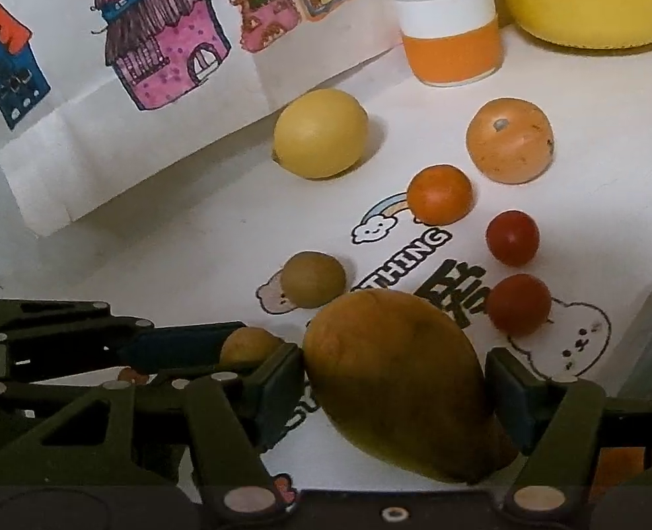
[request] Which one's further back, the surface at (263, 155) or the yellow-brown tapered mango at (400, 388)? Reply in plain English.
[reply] Of the surface at (263, 155) and the yellow-brown tapered mango at (400, 388), the camera is farther from the surface at (263, 155).
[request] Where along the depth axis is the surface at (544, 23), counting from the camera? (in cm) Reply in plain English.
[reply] The distance from the camera to the surface at (544, 23) is 33.2 centimetres.
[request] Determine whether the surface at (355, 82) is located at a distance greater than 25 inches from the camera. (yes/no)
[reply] no
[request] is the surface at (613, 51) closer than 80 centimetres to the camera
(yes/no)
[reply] yes
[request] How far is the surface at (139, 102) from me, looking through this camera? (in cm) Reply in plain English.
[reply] The depth of the surface at (139, 102) is 29.3 centimetres.
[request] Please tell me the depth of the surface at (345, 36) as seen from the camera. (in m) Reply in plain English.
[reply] From where the picture was taken, the surface at (345, 36) is about 0.351 metres away.
